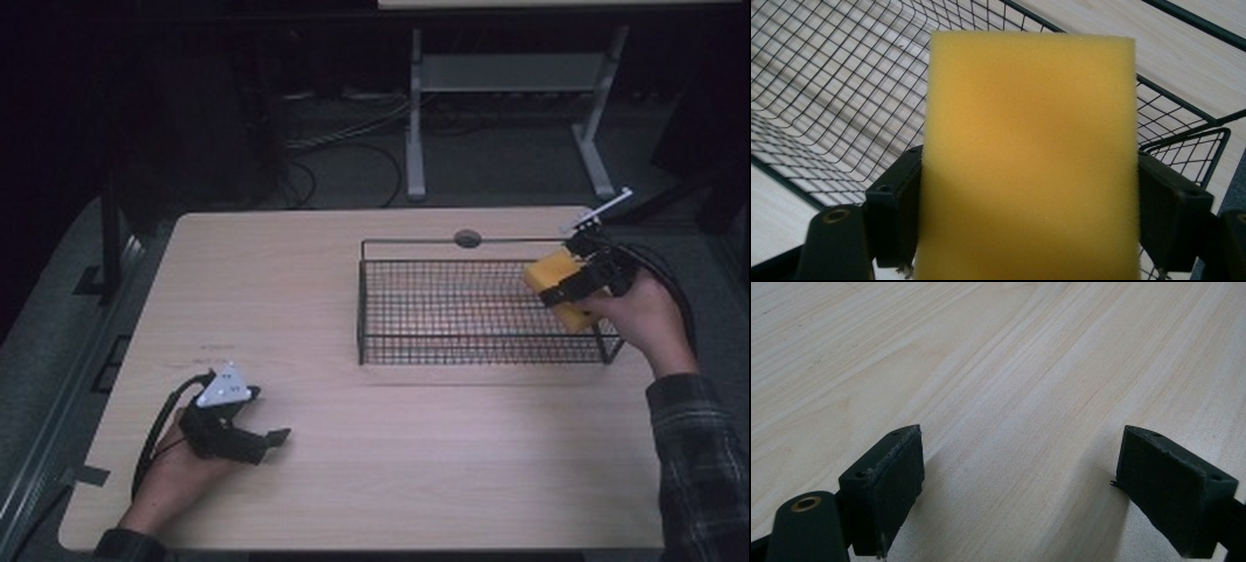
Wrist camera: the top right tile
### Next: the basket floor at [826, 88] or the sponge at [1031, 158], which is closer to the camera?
the sponge

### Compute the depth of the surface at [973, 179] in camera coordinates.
7.4 cm

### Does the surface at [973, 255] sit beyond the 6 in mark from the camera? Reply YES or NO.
NO

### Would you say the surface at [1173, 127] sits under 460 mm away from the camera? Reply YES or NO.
YES

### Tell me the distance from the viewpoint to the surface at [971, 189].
7.4 cm

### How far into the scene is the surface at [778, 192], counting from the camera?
20.1 cm

